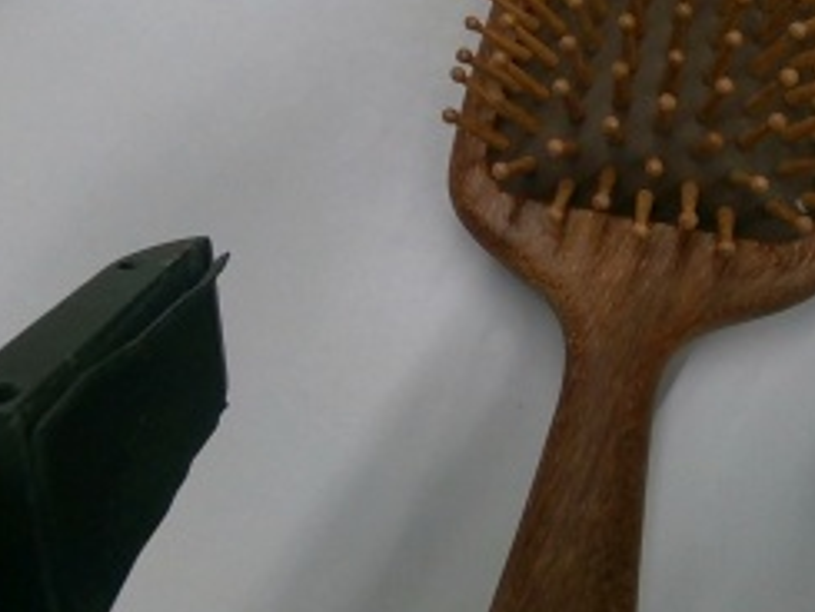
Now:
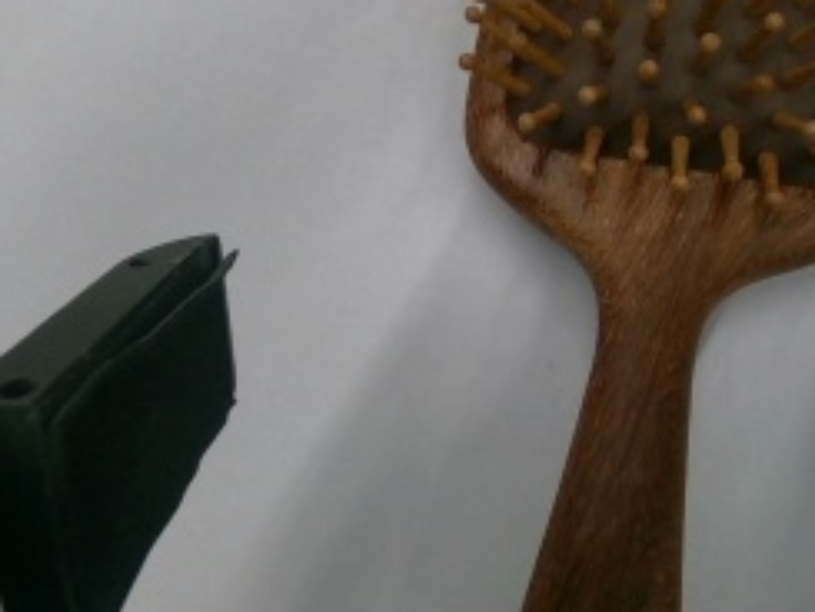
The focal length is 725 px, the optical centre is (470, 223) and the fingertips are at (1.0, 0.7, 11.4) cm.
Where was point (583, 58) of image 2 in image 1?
[557, 116]
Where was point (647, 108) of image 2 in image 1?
[614, 163]
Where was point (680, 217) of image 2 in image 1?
[643, 265]
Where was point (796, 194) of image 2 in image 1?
[753, 247]
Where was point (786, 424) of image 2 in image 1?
[745, 471]
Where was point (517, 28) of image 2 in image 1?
[499, 89]
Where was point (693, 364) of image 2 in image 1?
[653, 407]
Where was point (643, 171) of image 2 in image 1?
[610, 221]
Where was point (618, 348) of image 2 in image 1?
[582, 386]
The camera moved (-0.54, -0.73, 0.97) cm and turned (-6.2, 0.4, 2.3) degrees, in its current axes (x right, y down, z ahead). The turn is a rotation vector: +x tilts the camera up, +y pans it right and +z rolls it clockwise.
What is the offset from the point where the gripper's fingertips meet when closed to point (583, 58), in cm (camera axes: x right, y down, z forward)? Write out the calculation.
Same point in image 1: (557, 116)
Lens distortion: small
With the camera's turn undone = (557, 116) rotated by (6.2, -0.4, -2.3) degrees = (548, 31)
Shift in x = 548 - 583 = -35 px
Pixels from centre = 548 - 470 = 78 px
Depth = (focal length * move right - pixels from centre * move ahead) / shift = (725 * (-0.54) - 78 * 0.97) / (-35) = (-391.5 - 75.66) / (-35) = -467.16 / (-35) = 13.3 cm
Right of the camera = (x - centre x) * depth / focal length = (583 - 470) * 13.3 / 725 = 2.1 cm
Down from the camera = (y - centre y) * depth / focal length = (58 - 223) * 13.3 / 725 = -3.0 cm
From the fingertips = (right, down, depth) - fingertips = (2.1, -3.0, 13.3) - (1.0, 0.7, 11.4) = (1.1, -3.7, 1.9) cm
Is that point where the fingertips would close? no
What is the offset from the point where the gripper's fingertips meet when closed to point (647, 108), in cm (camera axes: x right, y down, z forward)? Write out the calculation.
Same point in image 1: (614, 163)
Lens distortion: small
With the camera's turn undone = (614, 163) rotated by (6.2, -0.4, -2.3) degrees = (607, 77)
Shift in x = 607 - 647 = -40 px
Pixels from centre = 607 - 470 = 137 px
Depth = (focal length * move right - pixels from centre * move ahead) / shift = (725 * (-0.54) - 137 * 0.97) / (-40) = (-391.5 - 132.89) / (-40) = -524.39 / (-40) = 13.1 cm
Right of the camera = (x - centre x) * depth / focal length = (647 - 470) * 13.1 / 725 = 3.2 cm
Down from the camera = (y - centre y) * depth / focal length = (108 - 223) * 13.1 / 725 = -2.1 cm
From the fingertips = (right, down, depth) - fingertips = (3.2, -2.1, 13.1) - (1.0, 0.7, 11.4) = (2.2, -2.8, 1.7) cm
Is that point where the fingertips would close? no
